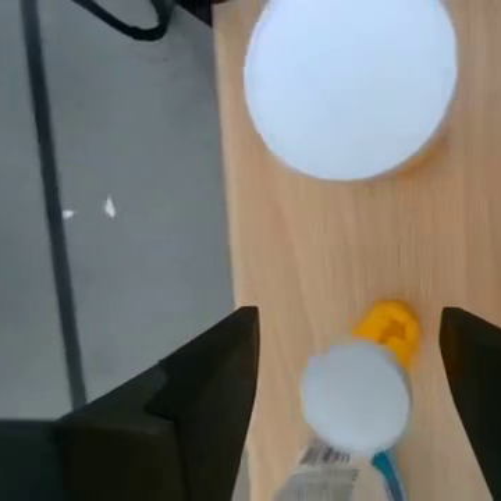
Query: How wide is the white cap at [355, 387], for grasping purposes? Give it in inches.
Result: 0.9 inches.
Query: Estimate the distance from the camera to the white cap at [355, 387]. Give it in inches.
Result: 3.9 inches.
